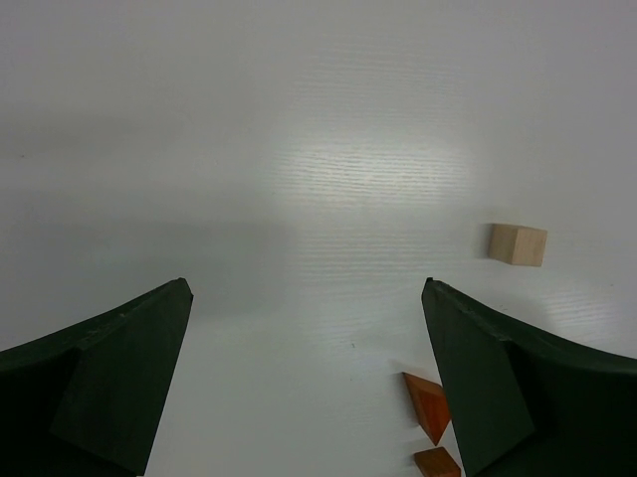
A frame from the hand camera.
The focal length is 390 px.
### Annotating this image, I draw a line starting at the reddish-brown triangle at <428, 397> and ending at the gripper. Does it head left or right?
left

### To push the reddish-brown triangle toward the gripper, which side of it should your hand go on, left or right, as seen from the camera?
right

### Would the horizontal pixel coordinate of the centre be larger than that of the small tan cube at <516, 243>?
no

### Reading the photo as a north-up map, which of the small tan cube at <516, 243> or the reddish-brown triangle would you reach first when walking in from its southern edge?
the reddish-brown triangle

